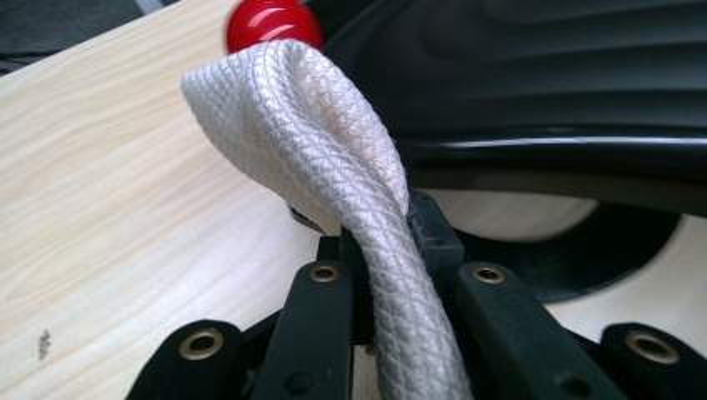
Prompt: Would the white textured cloth at (334, 142) be more than 6.6 inches from the camera in this shot? (yes/no)
Response: no

Prompt: Would point (207, 290) be more than 4.1 inches from the camera in this shot? (yes/no)
Response: yes

Prompt: Would point (144, 27) be more than 20 inches from the camera in this shot? (yes/no)
Response: no

